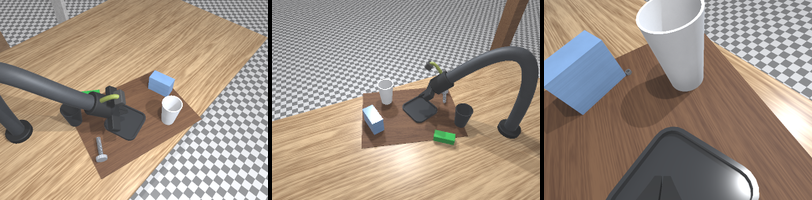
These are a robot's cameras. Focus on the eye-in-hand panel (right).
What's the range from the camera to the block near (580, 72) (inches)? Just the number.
9.7

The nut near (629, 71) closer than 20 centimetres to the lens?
No

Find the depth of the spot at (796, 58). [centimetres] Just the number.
106.4

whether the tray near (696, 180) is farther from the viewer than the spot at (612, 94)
No

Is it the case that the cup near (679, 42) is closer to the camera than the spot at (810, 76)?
Yes

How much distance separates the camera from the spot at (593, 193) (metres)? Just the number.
0.208

